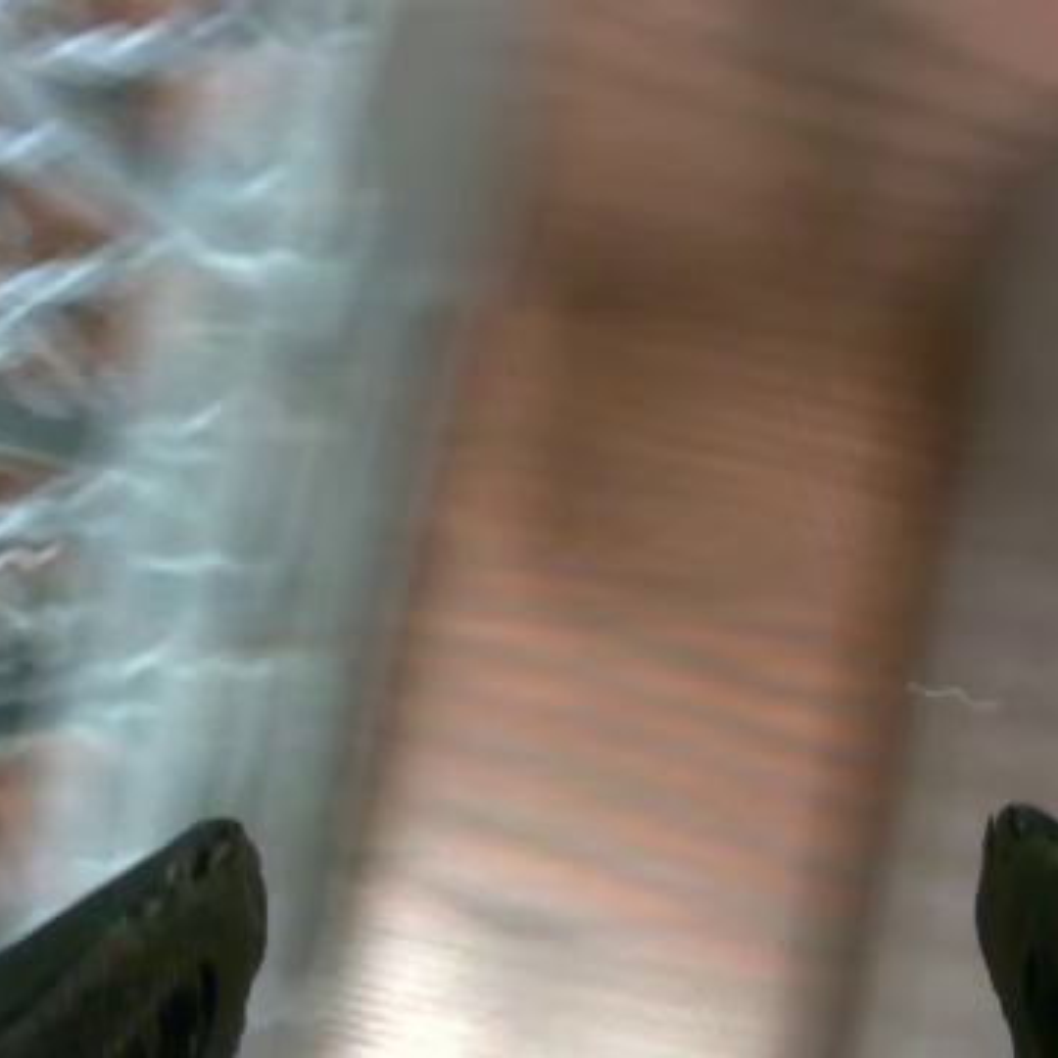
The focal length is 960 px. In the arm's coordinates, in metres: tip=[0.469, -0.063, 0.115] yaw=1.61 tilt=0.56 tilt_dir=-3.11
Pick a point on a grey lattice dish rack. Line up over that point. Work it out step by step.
Grey lattice dish rack: at (72, 245)
Going straight down, the gripper lands at: (593, 733)
Gap right in the picture ≈ -0.121 m
Gap up in the picture ≈ 0.109 m
Picture right, in the arm's axes = (cos(yaw), sin(yaw)) = (cos(1.61), sin(1.61)) = (-0.039, 0.999)
Picture up, in the arm's axes = (-sin(yaw), cos(yaw)) = (-0.999, -0.039)
Move = gap right · picture right + gap up · picture up = -0.121 · (-0.039, 0.999) + 0.109 · (-0.999, -0.039) = (-0.104, -0.125) m
Target = tip + move = (0.469, -0.063) + (-0.104, -0.125) = (0.365, -0.188) m
Length of the move = √((-0.104)² + (-0.125)²) = 0.163 m
Lined up already (within 0.02 m)? 0.163 ≥ 0.02, so no
